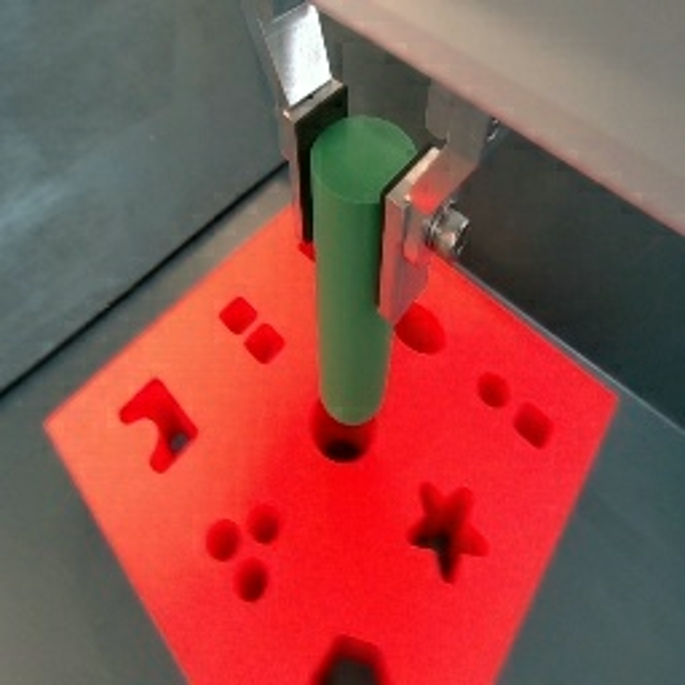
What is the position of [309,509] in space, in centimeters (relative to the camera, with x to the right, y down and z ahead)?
(-1.3, 6.2, 20.4)

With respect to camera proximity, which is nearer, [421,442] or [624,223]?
[421,442]

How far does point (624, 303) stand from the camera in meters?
0.280

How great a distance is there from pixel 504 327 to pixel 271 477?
15.6 cm

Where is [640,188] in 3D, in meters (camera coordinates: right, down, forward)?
(0.048, -0.018, 0.064)

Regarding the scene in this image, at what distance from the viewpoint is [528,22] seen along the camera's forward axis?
6.6 centimetres

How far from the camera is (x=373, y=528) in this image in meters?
0.200

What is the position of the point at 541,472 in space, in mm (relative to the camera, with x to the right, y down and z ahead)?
(107, 50, 214)

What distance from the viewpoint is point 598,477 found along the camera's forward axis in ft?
0.873

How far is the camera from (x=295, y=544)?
19.7 centimetres

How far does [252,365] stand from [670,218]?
0.207m

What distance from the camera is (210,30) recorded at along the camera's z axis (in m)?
0.373

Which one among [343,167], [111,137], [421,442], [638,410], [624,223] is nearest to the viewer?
[343,167]

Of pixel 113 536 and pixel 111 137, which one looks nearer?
pixel 113 536

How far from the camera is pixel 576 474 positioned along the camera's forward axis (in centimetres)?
21.4

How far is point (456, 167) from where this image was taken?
0.358 feet

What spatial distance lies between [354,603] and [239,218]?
0.269 meters

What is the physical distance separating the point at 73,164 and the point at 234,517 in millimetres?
248

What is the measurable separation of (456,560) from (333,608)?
0.203ft

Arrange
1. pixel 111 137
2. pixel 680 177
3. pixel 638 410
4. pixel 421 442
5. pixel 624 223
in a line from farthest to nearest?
pixel 111 137 > pixel 638 410 > pixel 624 223 > pixel 421 442 > pixel 680 177

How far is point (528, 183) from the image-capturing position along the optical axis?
29.5 cm

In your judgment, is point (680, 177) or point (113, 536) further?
point (113, 536)

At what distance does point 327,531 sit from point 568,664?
141mm
